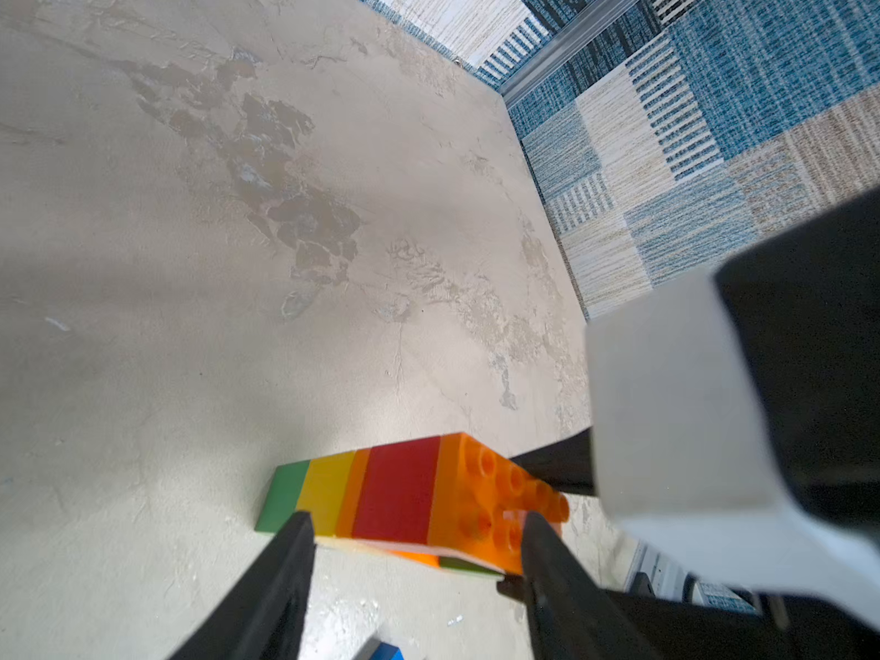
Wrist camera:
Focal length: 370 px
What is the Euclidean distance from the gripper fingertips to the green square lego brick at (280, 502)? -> approx. 11.4 cm
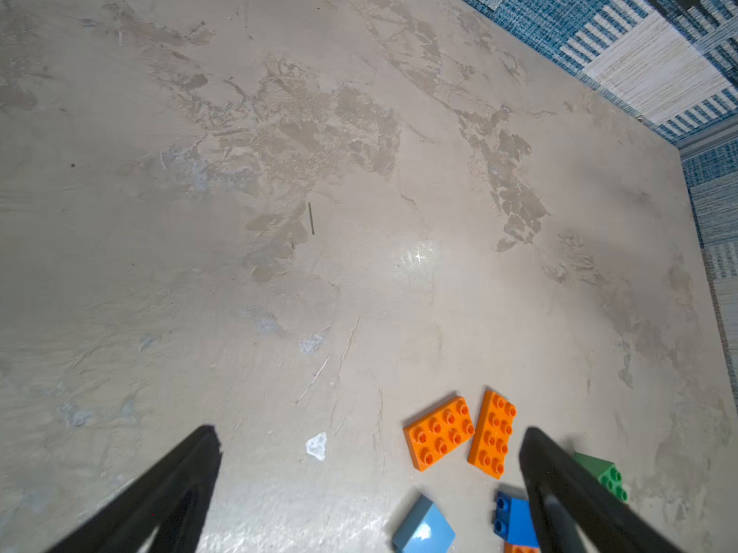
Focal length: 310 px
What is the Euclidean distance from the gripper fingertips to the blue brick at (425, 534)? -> approx. 19.1 cm
